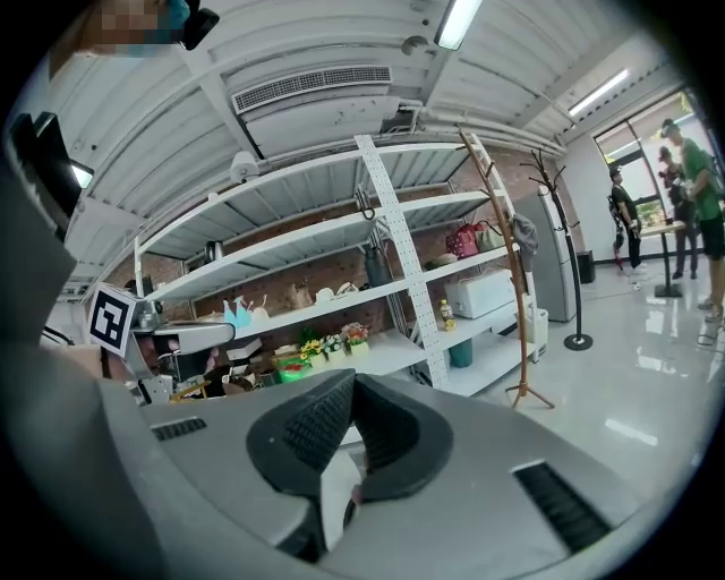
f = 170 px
Operator: Where along the depth axis is point [255, 363], counting from the camera?
Robot: 3.8 feet
Operator: Where along the depth axis is point [496, 335], counting from the camera?
Robot: 4.7 feet
Operator: Where along the depth axis is point [332, 198], counting from the camera?
Robot: 4.5 feet
Operator: Where along the depth axis is point [482, 258], counting from the camera?
Robot: 3.1 feet
Operator: Where along the depth axis is point [449, 220], counting from the camera?
Robot: 5.0 feet
